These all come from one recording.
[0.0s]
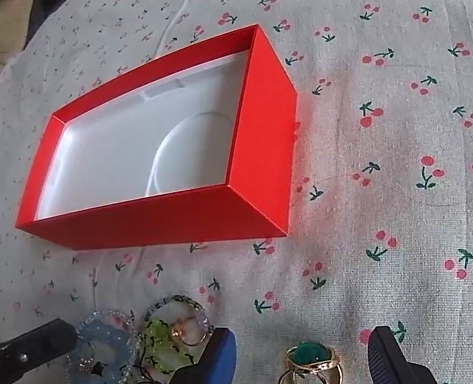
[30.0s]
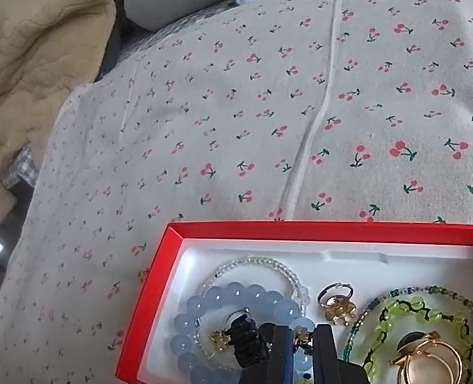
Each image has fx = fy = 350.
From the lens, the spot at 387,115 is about 23.3 cm away.
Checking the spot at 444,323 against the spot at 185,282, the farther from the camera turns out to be the spot at 185,282.
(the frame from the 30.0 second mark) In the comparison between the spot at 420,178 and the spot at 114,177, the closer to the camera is the spot at 420,178.
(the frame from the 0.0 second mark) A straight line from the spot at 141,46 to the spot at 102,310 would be 24.2 cm long.
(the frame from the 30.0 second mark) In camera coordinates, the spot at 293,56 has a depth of 33.1 cm.
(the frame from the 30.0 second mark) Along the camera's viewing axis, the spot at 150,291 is 18.2 cm out.
